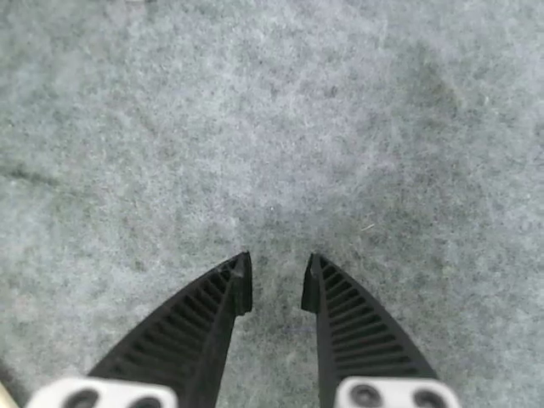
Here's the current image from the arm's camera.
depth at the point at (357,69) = 6.1 inches.
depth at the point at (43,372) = 5.1 inches.
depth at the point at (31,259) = 5.3 inches.
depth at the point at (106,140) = 5.6 inches.
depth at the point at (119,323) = 5.3 inches.
